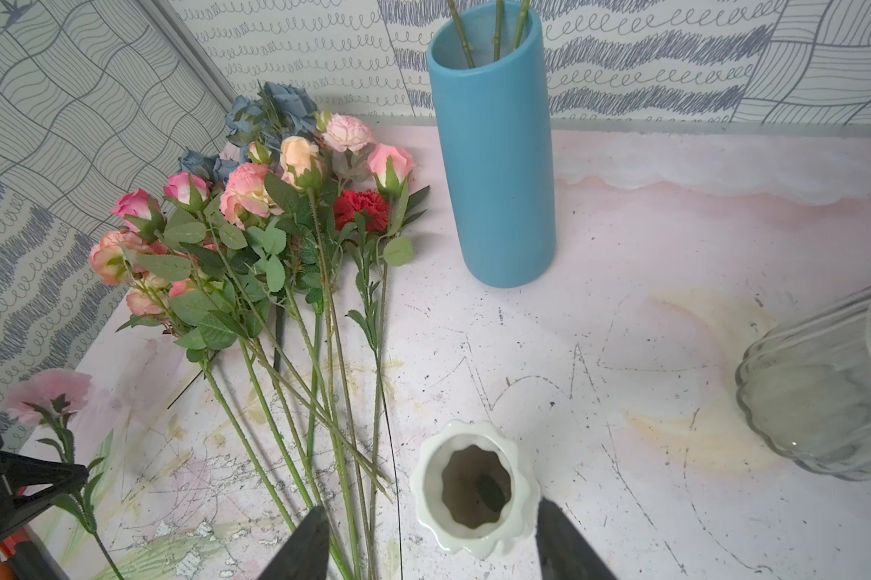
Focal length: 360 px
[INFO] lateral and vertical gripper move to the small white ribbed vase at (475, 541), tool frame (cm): right 2 and down 5
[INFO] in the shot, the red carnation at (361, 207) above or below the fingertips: above
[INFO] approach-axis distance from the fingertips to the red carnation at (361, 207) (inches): 14
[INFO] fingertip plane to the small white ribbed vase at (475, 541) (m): 0.03
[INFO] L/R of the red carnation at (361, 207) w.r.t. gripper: left
